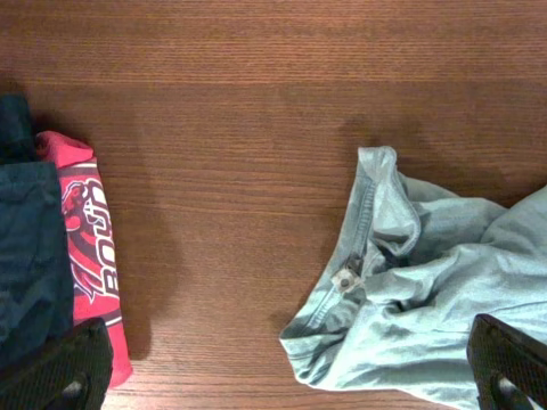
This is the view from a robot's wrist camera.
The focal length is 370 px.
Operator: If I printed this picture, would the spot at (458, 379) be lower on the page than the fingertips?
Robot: Yes.
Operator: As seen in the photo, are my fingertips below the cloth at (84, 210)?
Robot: Yes.
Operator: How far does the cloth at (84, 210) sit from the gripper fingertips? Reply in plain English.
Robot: Right now, the cloth at (84, 210) is 24.6 centimetres from the gripper tips.
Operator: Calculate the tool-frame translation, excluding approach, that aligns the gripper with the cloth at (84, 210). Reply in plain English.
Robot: The alignment correction needed for the cloth at (84, 210) in the gripper's own frame is 15.8 centimetres left and 5.5 centimetres down.
